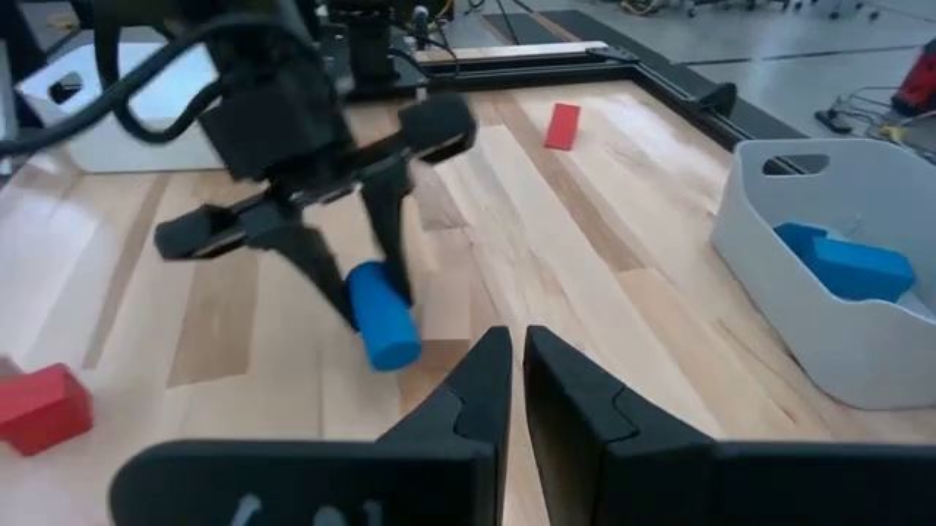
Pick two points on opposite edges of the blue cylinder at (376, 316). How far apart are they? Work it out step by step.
Real size ~ 3.0 cm
Endpoints: (356, 324), (408, 306)
Size in the image = sqrt((408 - 356)**2 + (324 - 306)**2) = 55 px
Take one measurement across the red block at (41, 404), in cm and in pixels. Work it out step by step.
Real size ~ 3.8 cm
Endpoints: (32, 374), (53, 444)
Size in the image = sqrt((53 - 32)**2 + (444 - 374)**2) = 73 px
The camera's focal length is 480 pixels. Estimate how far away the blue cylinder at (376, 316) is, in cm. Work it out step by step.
Distance = focal length * real size / size in the image = 480 * 3.0 / 55 = 26.2 cm
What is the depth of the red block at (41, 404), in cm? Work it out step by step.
Distance = focal length * real size / size in the image = 480 * 3.8 / 73 = 25.0 cm
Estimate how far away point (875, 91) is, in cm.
298.9
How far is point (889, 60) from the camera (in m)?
3.403
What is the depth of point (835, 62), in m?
3.396
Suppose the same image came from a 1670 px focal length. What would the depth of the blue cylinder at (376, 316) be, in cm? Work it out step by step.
Distance = focal length * real size / size in the image = 1670 * 3.0 / 55 = 91.1 cm
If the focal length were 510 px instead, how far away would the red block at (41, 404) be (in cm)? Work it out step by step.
Distance = focal length * real size / size in the image = 510 * 3.8 / 73 = 26.5 cm
